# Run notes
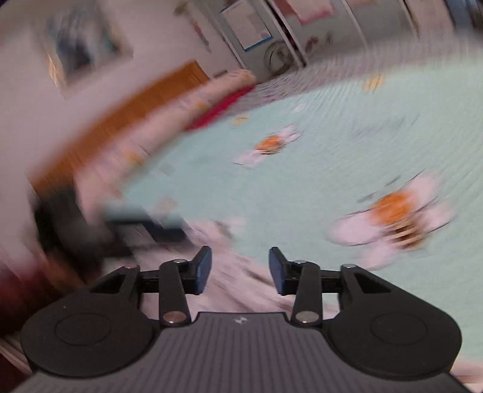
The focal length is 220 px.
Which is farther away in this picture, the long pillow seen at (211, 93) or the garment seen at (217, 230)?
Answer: The long pillow.
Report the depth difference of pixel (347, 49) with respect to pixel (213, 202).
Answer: 4.2 ft.
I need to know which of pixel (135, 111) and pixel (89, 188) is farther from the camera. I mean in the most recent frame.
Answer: Pixel (135, 111).
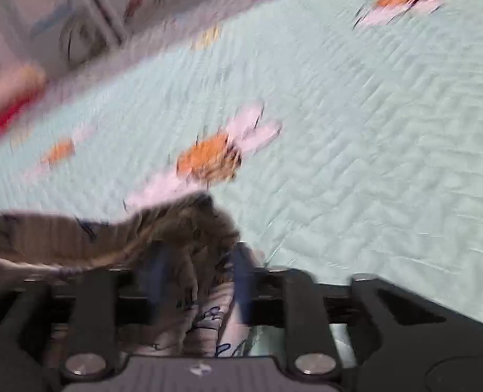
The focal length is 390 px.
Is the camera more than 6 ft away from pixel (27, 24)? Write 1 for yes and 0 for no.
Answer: 1
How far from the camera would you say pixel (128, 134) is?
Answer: 1.6 ft.
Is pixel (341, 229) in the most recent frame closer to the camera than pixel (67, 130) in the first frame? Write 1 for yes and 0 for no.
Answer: 1
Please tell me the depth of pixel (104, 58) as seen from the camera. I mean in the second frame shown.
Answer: 4.9 ft.
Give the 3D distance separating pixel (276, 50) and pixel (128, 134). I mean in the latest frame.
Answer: 0.7 ft.
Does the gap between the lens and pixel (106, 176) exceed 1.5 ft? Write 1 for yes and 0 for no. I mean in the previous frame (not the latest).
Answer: 1
